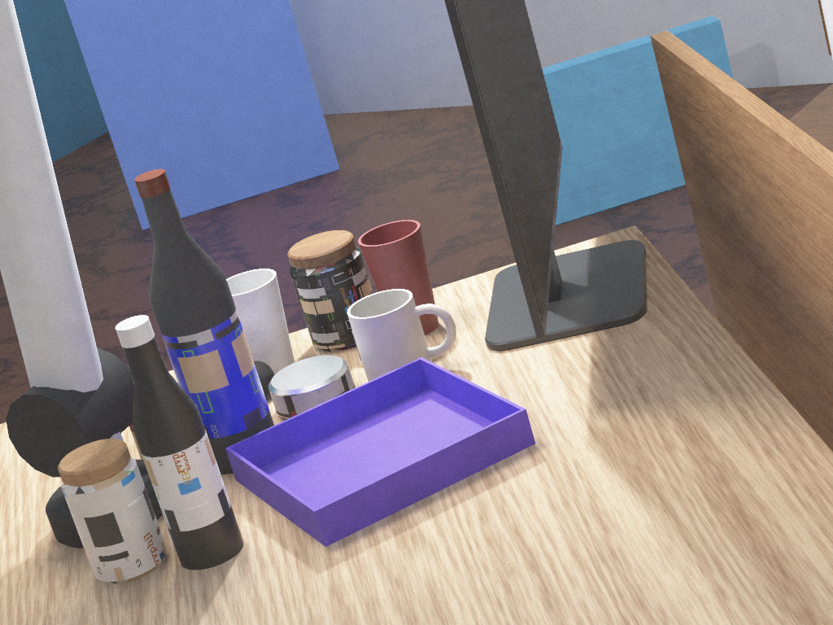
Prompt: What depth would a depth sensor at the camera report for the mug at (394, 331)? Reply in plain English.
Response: The mug at (394, 331) appears at a camera distance of 207 cm.

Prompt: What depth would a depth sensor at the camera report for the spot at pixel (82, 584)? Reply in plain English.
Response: The spot at pixel (82, 584) appears at a camera distance of 187 cm.

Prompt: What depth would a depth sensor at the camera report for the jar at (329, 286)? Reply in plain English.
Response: The jar at (329, 286) appears at a camera distance of 220 cm.

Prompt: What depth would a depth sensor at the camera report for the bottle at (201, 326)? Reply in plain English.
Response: The bottle at (201, 326) appears at a camera distance of 195 cm.

